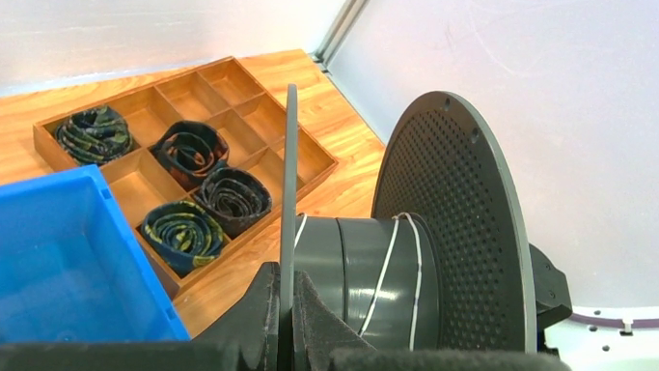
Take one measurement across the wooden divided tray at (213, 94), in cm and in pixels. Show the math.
Real span: about 26.9 cm
Edges: (125, 91), (256, 233)
Span in the image = sqrt((256 - 125)^2 + (233 - 91)^2) = 193 px
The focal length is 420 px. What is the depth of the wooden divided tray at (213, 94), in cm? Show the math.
Depth = focal length * real span / span in the image = 420 * 26.9 / 193 = 58.5 cm
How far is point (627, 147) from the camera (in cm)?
63.7
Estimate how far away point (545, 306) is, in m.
0.303
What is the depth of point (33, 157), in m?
0.510
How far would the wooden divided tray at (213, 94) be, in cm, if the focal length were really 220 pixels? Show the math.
Depth = focal length * real span / span in the image = 220 * 26.9 / 193 = 30.7 cm
